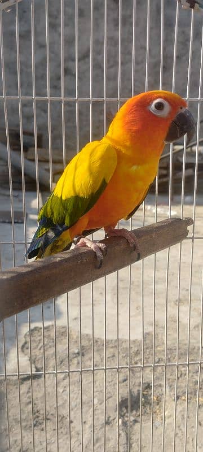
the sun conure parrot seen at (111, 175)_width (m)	0.070
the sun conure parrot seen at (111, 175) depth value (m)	0.543
